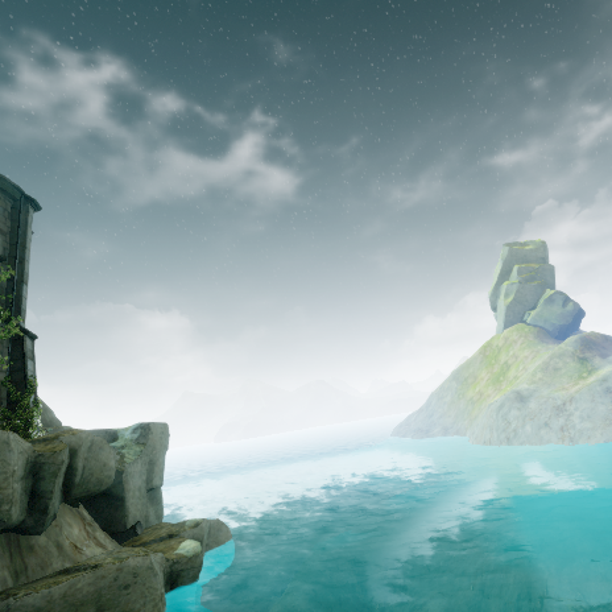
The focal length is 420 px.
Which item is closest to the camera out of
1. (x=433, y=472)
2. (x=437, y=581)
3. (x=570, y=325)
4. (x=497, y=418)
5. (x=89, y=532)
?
(x=89, y=532)

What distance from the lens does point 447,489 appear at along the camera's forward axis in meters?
37.2

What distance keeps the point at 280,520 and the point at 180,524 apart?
40219mm

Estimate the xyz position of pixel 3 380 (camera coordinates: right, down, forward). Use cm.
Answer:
(-1040, 253, 1539)

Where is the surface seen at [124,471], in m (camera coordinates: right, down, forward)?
(-7.22, 6.61, 17.83)

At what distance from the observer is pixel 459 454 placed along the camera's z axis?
45187mm

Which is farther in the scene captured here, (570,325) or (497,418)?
(570,325)

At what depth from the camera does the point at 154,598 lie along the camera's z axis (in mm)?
11747

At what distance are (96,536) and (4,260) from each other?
10426 mm

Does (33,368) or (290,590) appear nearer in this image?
(33,368)

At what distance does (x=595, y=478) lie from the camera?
2395 cm

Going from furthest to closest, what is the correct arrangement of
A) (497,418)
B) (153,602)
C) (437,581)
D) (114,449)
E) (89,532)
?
1. (497,418)
2. (437,581)
3. (114,449)
4. (89,532)
5. (153,602)

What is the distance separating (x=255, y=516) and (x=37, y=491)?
46041 mm

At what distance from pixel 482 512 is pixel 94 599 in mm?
26533

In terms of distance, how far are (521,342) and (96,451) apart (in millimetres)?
50467

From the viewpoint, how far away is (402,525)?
33.8 metres

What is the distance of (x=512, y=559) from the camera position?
865 inches

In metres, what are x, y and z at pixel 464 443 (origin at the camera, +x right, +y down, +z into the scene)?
(17.21, 14.70, 45.22)

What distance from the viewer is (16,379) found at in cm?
1582

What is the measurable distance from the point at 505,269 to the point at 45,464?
64.1 m

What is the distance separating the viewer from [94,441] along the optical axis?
53.1 feet

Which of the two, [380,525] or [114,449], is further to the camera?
[380,525]

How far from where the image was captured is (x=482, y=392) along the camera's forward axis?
5125 centimetres
